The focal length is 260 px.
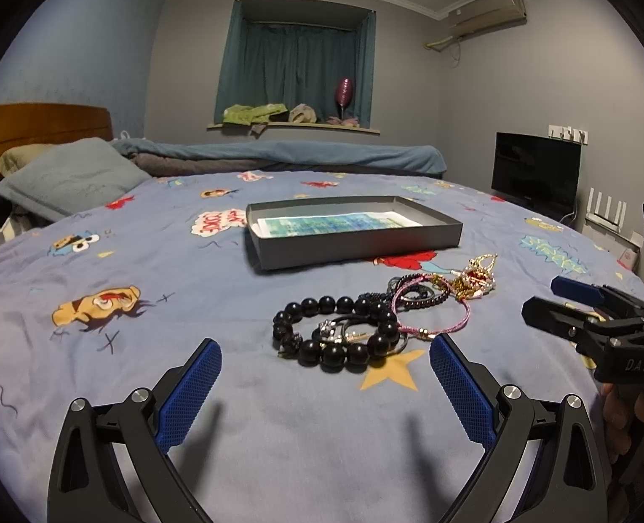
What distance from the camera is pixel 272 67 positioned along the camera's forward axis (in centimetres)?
228.3

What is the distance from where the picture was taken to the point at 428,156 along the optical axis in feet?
4.143

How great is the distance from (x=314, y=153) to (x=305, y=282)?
3.613ft

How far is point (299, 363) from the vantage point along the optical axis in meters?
0.152

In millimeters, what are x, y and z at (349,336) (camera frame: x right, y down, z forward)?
(19, 52, 177)

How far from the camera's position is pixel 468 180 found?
196.2 cm

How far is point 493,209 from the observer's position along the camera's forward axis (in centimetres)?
64.7

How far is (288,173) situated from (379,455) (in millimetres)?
1137

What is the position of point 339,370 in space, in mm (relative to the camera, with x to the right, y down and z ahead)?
(11, 66, 148)

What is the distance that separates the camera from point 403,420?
115 millimetres

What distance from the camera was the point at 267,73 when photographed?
2.301 m

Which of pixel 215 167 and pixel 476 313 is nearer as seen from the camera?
pixel 476 313

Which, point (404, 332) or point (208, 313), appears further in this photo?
point (208, 313)

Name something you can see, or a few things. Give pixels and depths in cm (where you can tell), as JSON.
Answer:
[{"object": "shallow grey box", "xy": [351, 241], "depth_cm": 28.9}, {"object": "folded blue blanket", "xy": [284, 153], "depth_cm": 116.6}, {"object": "black bead bracelet", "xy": [339, 332]}, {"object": "pink cord bracelet", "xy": [436, 313]}, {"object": "black monitor", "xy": [536, 169], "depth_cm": 112.9}]

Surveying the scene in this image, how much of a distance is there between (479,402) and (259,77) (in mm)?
3177

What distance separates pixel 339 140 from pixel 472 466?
252.3 centimetres

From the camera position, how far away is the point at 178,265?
0.908 ft

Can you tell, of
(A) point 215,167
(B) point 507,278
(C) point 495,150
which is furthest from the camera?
(C) point 495,150
